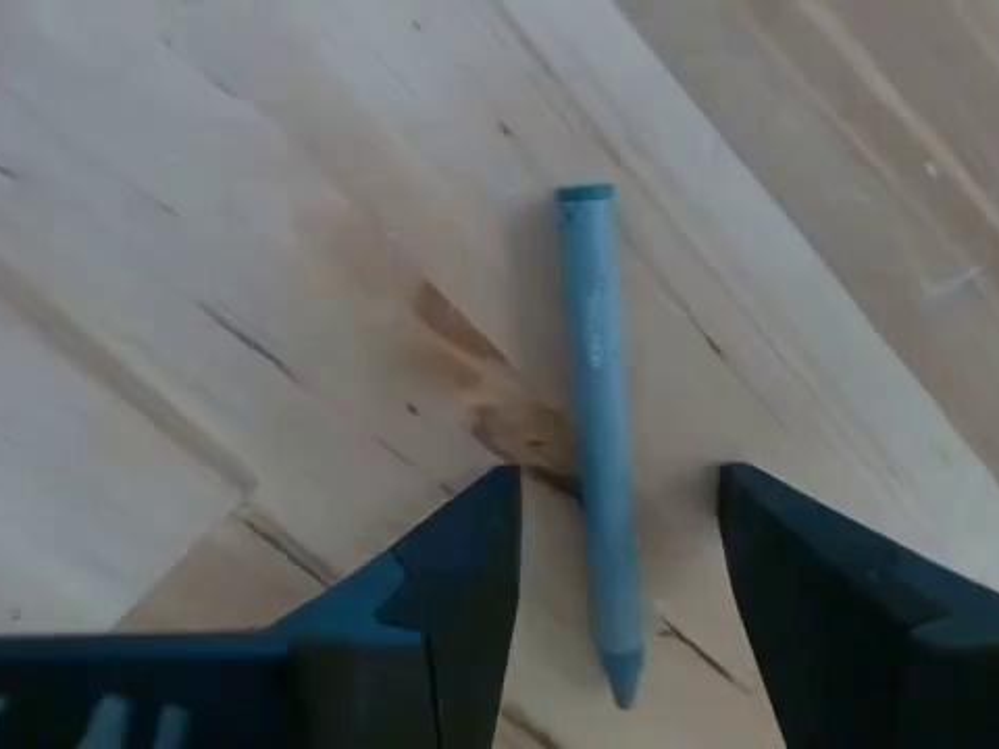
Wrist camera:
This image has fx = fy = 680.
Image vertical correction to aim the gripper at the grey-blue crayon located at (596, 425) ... up
